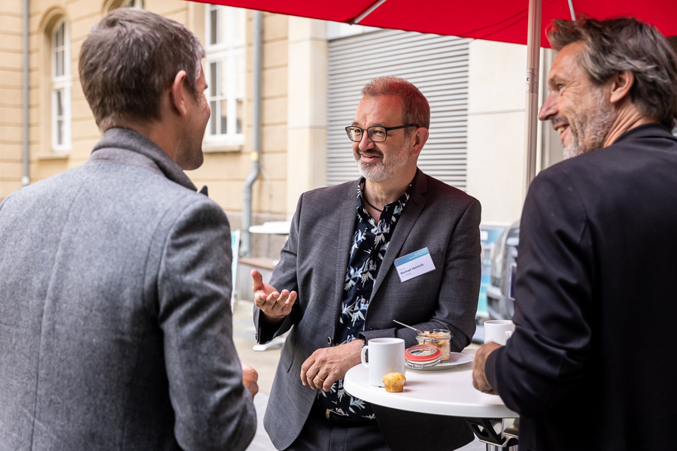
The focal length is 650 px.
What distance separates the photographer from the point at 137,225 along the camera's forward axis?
1.11 metres

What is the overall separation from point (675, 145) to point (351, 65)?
7.36 metres

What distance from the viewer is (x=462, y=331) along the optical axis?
2.13 meters

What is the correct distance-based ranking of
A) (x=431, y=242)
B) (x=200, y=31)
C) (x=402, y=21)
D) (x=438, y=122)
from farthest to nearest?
1. (x=200, y=31)
2. (x=438, y=122)
3. (x=402, y=21)
4. (x=431, y=242)

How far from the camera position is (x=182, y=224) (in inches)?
43.4

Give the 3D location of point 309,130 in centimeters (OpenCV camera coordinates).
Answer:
(-38, -126, 862)

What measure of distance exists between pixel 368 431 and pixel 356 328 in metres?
0.32

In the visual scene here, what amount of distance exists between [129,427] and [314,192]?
141cm

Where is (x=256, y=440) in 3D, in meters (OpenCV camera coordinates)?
(-0.52, 1.37, 4.15)

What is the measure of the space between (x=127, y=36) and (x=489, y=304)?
469 centimetres

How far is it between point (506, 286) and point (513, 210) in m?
1.19

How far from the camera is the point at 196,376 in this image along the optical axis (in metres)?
1.10

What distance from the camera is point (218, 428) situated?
1121mm

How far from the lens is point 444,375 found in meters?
1.79

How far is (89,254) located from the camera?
1.12 meters

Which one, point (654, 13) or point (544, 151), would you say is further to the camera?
point (544, 151)

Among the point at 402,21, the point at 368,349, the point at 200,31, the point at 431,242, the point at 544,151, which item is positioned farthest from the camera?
the point at 200,31

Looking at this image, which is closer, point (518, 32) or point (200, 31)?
point (518, 32)

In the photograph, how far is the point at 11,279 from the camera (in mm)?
1195

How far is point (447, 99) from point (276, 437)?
5.37 meters

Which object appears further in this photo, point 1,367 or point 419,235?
point 419,235

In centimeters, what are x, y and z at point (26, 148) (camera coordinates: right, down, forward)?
(-710, -176, 1488)

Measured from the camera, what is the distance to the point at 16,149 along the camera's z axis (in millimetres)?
14938
